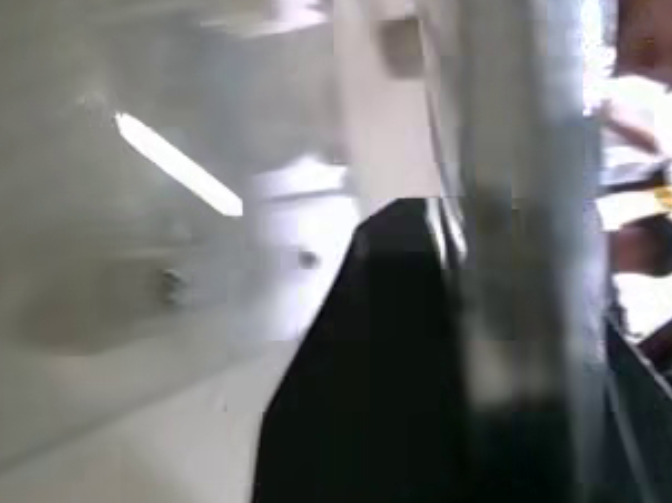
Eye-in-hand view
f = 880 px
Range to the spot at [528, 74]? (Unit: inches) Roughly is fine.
2 in.
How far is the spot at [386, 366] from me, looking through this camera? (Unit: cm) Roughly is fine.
7 cm.
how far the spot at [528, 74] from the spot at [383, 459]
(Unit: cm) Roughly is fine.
3 cm.
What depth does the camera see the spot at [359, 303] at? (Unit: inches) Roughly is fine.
3 in.
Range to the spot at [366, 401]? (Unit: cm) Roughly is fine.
7 cm.
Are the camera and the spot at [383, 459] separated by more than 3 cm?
Yes.
